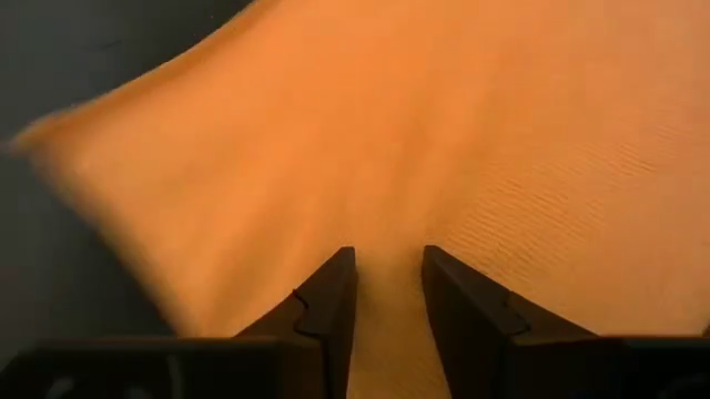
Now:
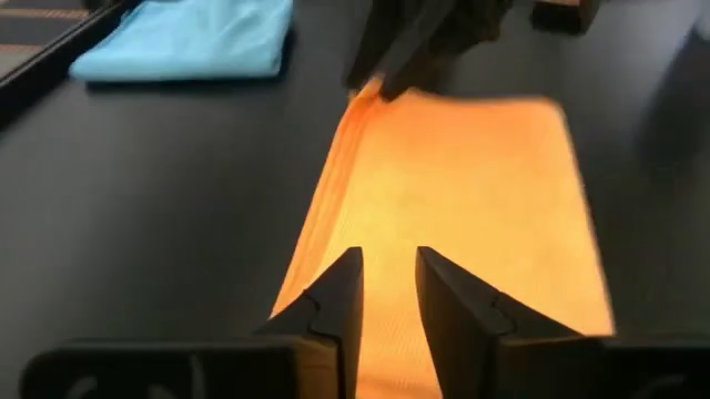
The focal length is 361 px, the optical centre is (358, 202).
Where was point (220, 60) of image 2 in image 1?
out of view
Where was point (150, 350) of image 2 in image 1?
on the gripper
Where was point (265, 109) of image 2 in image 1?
out of view
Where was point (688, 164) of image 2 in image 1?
out of view
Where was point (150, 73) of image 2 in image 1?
out of view
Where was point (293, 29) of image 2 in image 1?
out of view
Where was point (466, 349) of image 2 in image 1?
on the gripper
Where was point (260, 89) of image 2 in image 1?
out of view
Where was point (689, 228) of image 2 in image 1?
out of view
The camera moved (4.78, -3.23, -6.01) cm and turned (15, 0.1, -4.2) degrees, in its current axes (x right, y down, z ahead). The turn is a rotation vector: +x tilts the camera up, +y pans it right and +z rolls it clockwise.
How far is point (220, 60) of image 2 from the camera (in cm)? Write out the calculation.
In image 1: out of view, so can't triangulate
Depth ≈ 32.0 cm
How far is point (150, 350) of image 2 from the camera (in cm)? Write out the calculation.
In image 1: it moves with the camera, so can't triangulate
Depth ≈ 3.5 cm
